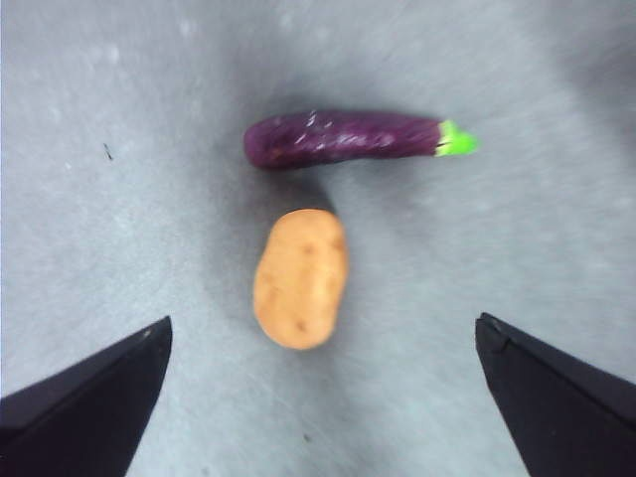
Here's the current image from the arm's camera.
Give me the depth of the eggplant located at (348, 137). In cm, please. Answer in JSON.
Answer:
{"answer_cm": 32}
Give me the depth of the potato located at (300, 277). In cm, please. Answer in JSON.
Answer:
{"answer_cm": 28}
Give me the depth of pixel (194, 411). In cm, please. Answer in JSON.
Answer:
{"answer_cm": 32}
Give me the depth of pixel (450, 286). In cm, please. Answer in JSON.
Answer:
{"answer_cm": 33}
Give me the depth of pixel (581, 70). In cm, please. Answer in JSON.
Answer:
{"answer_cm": 36}
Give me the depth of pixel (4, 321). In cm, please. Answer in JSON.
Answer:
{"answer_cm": 34}
